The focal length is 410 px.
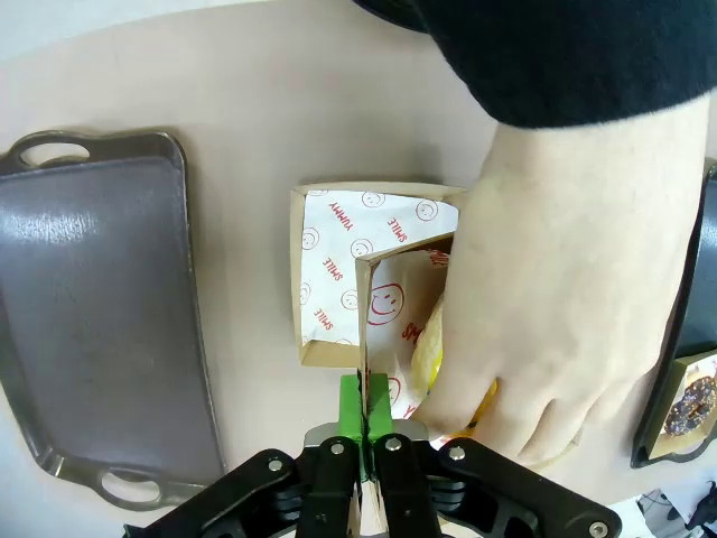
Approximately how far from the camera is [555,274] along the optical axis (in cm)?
11.1

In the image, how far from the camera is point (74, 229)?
11.97 inches

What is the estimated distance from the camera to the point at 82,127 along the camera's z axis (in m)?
0.282

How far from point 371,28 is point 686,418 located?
0.555 meters

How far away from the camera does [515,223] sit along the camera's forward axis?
0.108 metres

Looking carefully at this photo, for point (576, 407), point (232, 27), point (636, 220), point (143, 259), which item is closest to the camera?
point (636, 220)

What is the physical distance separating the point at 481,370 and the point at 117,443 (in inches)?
16.73

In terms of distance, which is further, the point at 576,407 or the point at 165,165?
the point at 165,165

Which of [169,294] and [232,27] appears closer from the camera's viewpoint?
[232,27]

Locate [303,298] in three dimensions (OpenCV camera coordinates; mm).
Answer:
(-45, 20, 333)

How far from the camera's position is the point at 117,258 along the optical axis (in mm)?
313

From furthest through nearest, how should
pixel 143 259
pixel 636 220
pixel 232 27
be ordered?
pixel 143 259
pixel 232 27
pixel 636 220

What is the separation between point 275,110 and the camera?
0.949 feet

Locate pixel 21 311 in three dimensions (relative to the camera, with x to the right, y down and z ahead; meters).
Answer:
(-0.357, 0.039, 0.324)

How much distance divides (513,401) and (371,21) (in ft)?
0.924

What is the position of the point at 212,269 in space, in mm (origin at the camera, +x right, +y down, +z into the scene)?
(-121, -4, 323)

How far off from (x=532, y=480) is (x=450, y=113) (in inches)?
10.77

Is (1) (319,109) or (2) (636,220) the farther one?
(1) (319,109)

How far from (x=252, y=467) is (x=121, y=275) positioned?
288mm

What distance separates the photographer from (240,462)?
38.5 cm

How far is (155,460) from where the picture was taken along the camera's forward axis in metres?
0.380

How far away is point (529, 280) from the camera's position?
0.114 m

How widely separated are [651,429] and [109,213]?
2.072 ft
